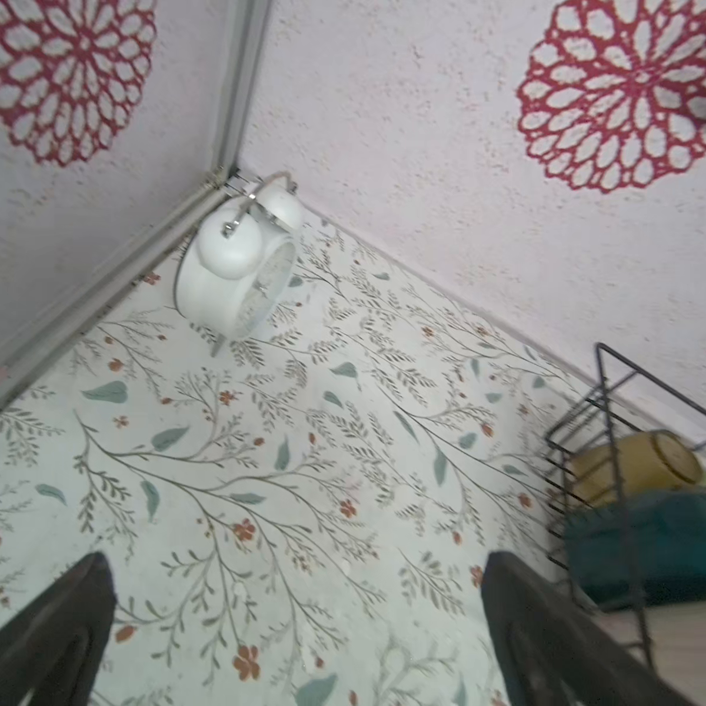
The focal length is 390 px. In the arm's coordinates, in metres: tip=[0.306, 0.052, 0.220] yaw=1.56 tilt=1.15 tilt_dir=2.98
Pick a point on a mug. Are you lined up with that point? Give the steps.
Mug: pixel (660, 464)
Going straight down, the gripper lands at: (205, 635)
Error right in the image ≈ 0.362 m
Error up in the image ≈ 0.115 m
Image right, in the arm's axes = (cos(yaw), sin(yaw)) = (cos(1.56), sin(1.56)) = (0.011, 1.000)
Image up, in the arm's axes = (-sin(yaw), cos(yaw)) = (-1.000, 0.011)
Move = error right * image right + error up * image up = 0.362 * (0.011, 1.000) + 0.115 * (-1.000, 0.011) = (-0.111, 0.363) m
Goal = tip + move = (0.306, 0.052) + (-0.111, 0.363) = (0.195, 0.415) m
Length of the move = sqrt((-0.111)^2 + 0.363^2) = 0.380 m
Lined up (within 0.02 m)? 0.380 >= 0.02, so no
